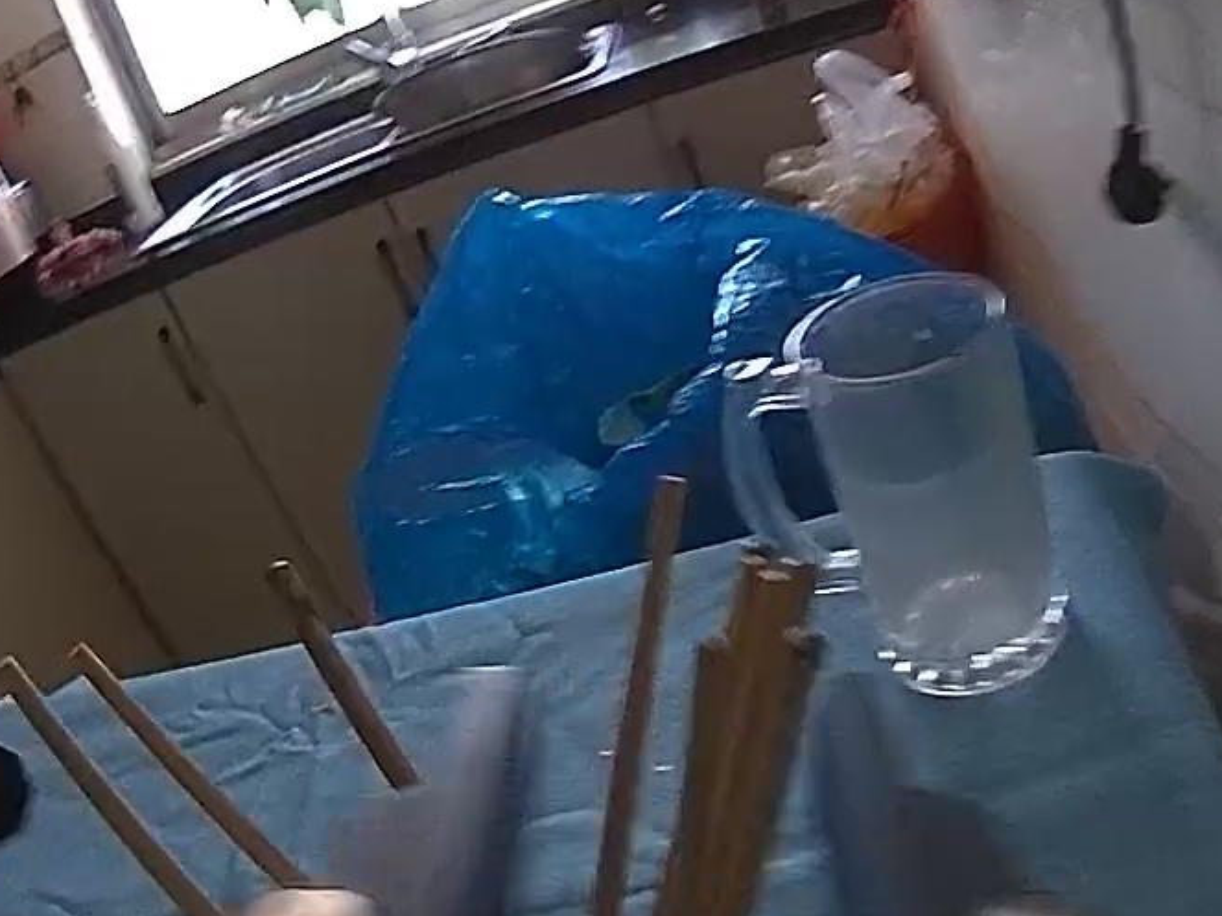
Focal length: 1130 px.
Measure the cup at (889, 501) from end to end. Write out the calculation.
True span ≈ 16.7 cm
Endpoints: (850, 291), (926, 693)
Apparent span = √((926 - 850)² + (693 - 291)²) = 409 px
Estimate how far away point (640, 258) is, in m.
0.803
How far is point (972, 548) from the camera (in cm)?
40.9
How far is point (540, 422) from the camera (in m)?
0.828
